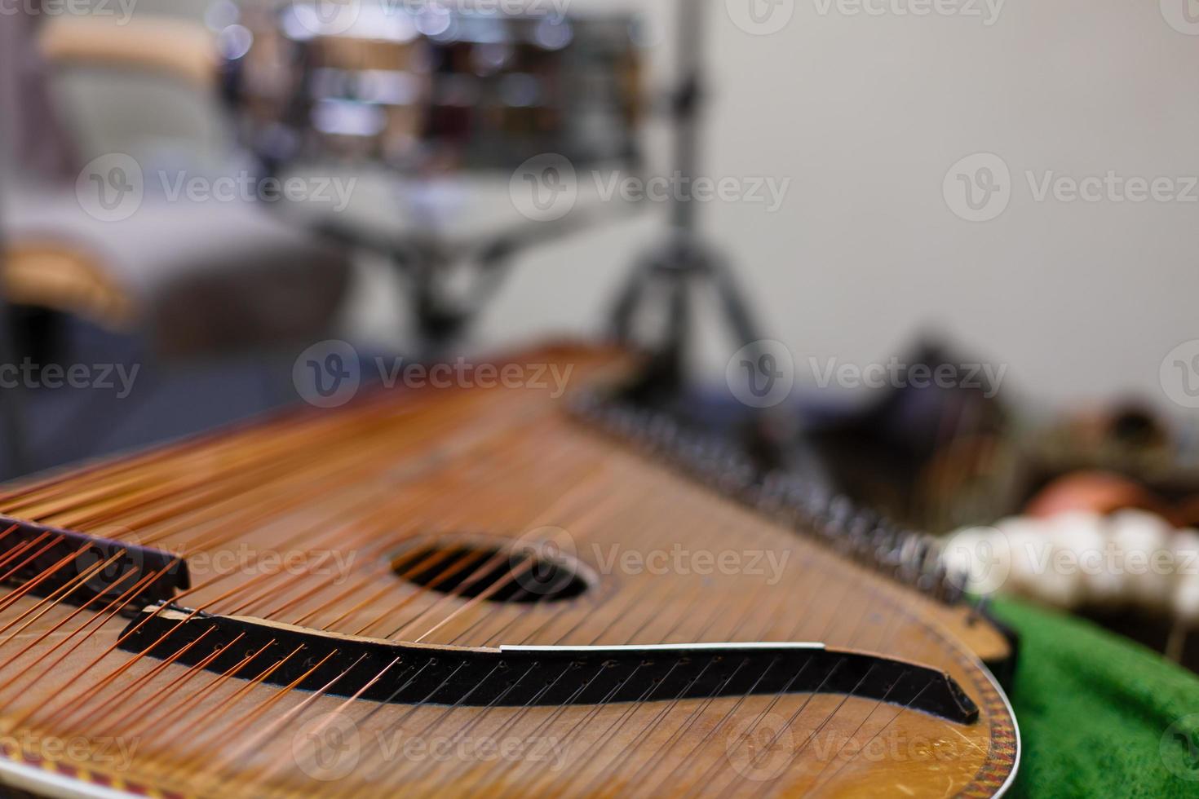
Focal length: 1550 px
1. What would a ruler say the sound hole located at column 492, row 571 is, lengthwise (millimetres)?
98
2. Longest visible extent of the curved black bridge located at column 533, row 668 (millimetres)?
352
3. Okay, the curved black bridge located at column 533, row 668 versus the sound hole located at column 492, row 571: which one's closer to the camera?
curved black bridge
